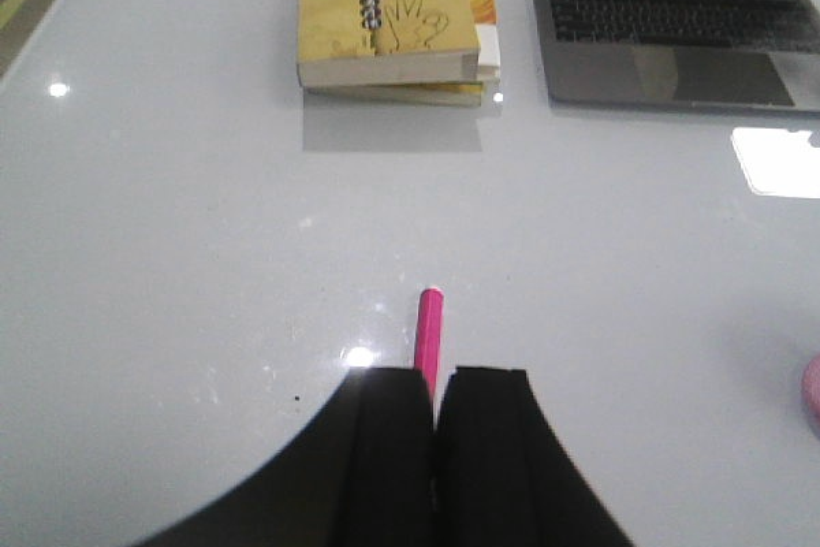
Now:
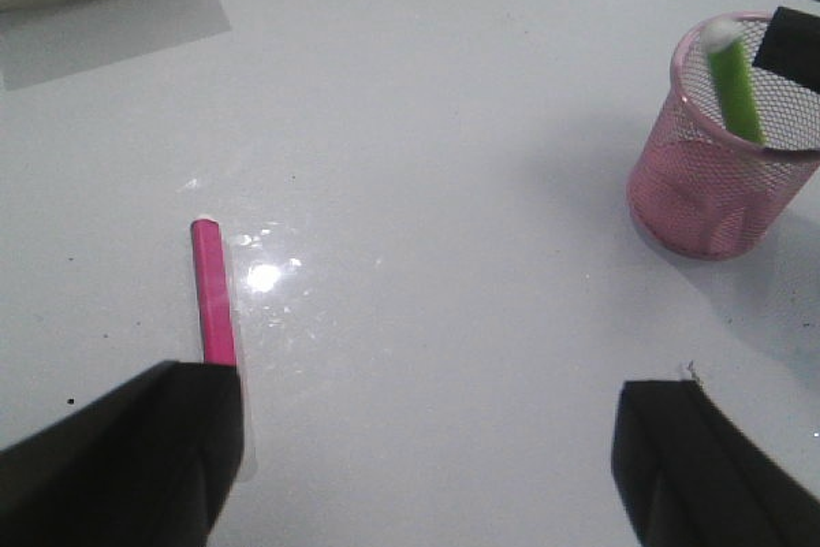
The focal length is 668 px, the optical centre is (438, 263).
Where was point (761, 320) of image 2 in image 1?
out of view
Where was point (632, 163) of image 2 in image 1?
[809, 355]
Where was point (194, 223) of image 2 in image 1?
[426, 290]
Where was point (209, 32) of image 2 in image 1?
[465, 149]
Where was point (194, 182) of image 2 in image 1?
[430, 259]
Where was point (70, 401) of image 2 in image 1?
[296, 398]
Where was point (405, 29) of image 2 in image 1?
[624, 188]
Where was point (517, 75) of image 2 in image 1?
[715, 251]
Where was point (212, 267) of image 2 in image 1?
[434, 329]
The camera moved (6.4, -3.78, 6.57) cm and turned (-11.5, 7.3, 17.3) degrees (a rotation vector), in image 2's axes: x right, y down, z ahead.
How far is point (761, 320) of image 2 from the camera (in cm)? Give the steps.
Same point in image 1: out of view, so can't triangulate
Estimated depth ~ 35.6 cm
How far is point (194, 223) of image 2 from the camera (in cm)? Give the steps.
Same point in image 1: (426, 290)
Lens distortion: small
With the camera's turn undone = (426, 290) rotated by (11.5, -7.3, -17.3) degrees = (329, 172)
Parallax in x = 329 - 194 = 135 px
Pixels from centre = 329 - 438 = -109 px
Depth = (focal length * move right - pixels from centre * move ahead) / parallax = (668 * 6.4 - (-109) * 6.57) / 135 = (4275.2 - (-716.13)) / 135 = 4991.33 / 135 = 37.0 cm
